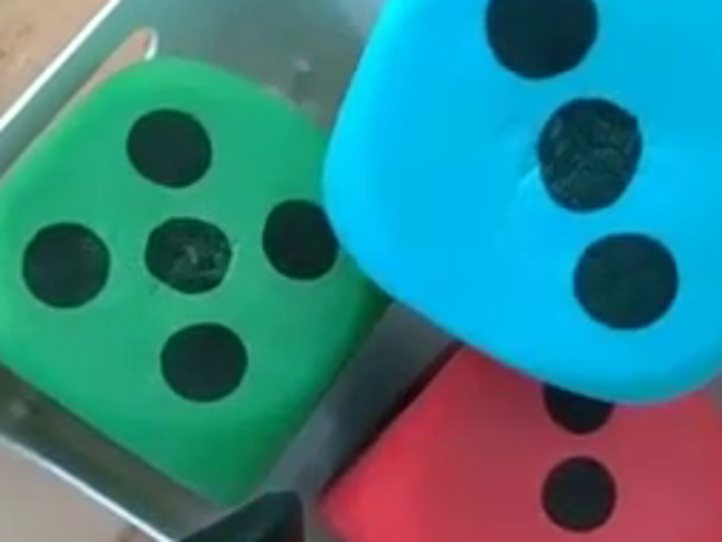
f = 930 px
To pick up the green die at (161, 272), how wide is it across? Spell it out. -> seventy-nine millimetres
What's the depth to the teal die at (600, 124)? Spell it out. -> one hundred forty-seven millimetres
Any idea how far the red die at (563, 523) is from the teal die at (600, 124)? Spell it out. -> ninety-five millimetres
